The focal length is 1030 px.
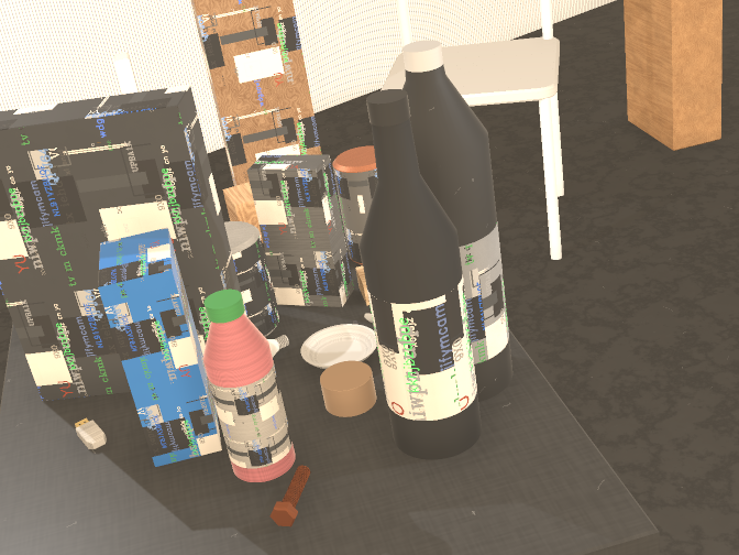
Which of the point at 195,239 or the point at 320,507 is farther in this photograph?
the point at 195,239

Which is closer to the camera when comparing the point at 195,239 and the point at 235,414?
the point at 235,414

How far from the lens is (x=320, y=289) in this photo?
108.6cm

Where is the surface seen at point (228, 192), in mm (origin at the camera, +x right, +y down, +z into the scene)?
(-174, -105, 1265)

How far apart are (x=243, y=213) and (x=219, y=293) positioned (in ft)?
1.42

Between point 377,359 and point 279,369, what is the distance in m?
0.10

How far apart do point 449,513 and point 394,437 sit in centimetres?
10.2

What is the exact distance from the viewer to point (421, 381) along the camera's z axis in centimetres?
80.9

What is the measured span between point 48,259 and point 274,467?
29.0 cm

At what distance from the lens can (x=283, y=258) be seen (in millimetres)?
1082

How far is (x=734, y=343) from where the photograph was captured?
219.3cm

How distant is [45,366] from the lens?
99.6 centimetres

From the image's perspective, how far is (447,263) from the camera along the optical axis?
0.77 metres

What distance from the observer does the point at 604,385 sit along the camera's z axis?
2.13 m

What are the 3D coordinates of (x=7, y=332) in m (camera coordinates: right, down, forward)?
(-0.972, 0.146, 2.742)

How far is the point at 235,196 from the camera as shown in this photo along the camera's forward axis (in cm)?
124.9

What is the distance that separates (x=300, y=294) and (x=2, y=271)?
307 mm

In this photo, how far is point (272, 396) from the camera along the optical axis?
829 millimetres

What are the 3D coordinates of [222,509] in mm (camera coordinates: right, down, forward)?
(-119, 188, 832)

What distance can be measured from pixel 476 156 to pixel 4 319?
2.28 m
